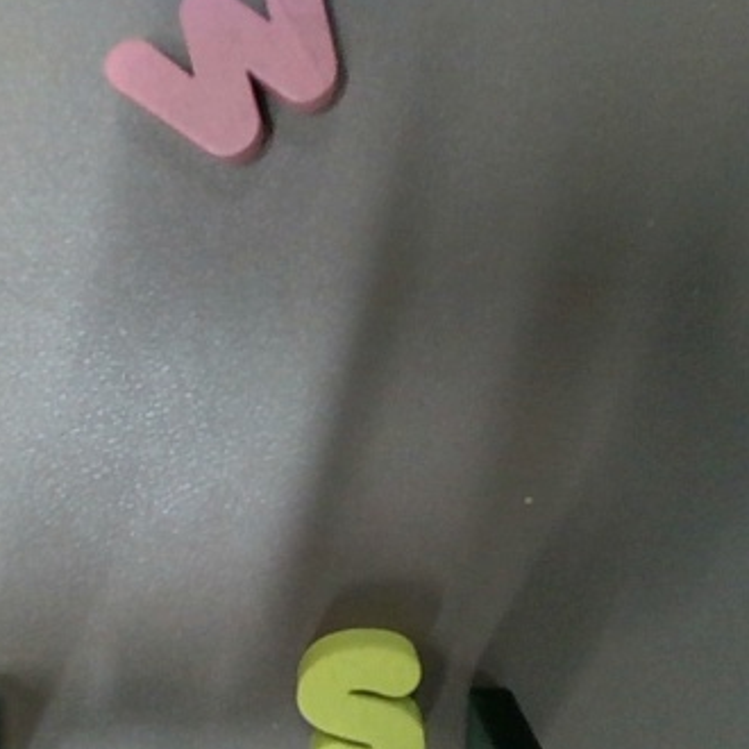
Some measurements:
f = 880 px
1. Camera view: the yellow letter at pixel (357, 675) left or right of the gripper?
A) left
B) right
B
